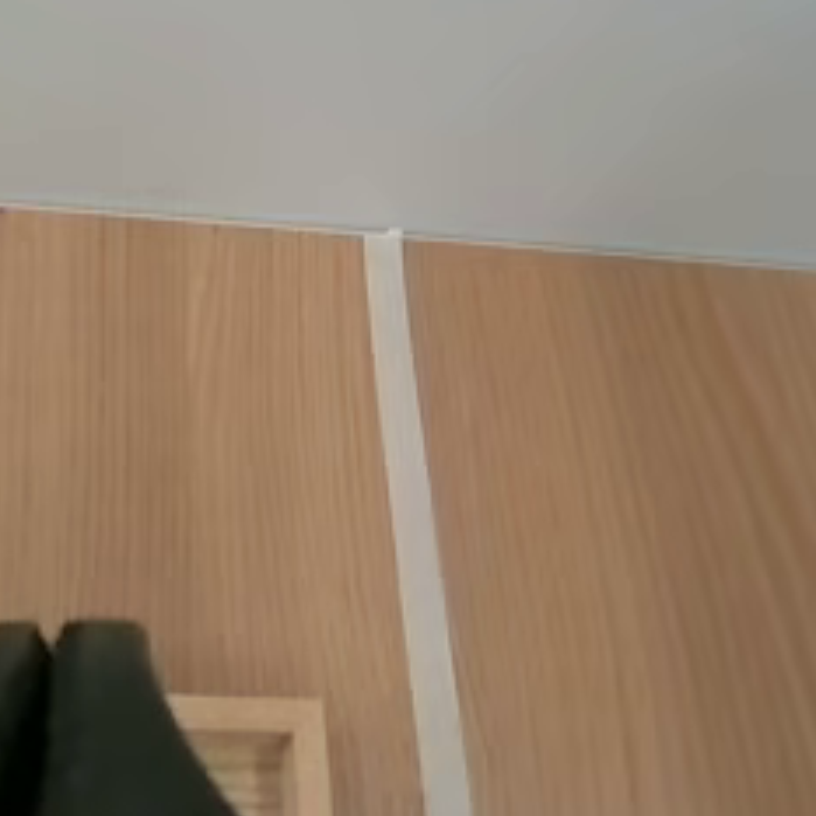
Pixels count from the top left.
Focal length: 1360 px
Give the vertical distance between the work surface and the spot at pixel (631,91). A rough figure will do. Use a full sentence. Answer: Measured up from the work surface, the spot at pixel (631,91) is at 7 centimeters.
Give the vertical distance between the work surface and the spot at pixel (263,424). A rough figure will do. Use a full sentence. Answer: Measured up from the work surface, the spot at pixel (263,424) is at 0 centimeters.
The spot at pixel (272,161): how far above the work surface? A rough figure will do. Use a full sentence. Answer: Relative to the work surface, the height of the spot at pixel (272,161) is 3 centimeters.
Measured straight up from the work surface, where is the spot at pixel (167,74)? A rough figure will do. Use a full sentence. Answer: Relative to the work surface, the height of the spot at pixel (167,74) is 6 centimeters.
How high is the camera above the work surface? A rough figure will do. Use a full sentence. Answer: The lens's height over the work surface is 33 centimeters.
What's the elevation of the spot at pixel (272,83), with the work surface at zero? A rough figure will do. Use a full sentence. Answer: Relative to the work surface, the height of the spot at pixel (272,83) is 6 centimeters.
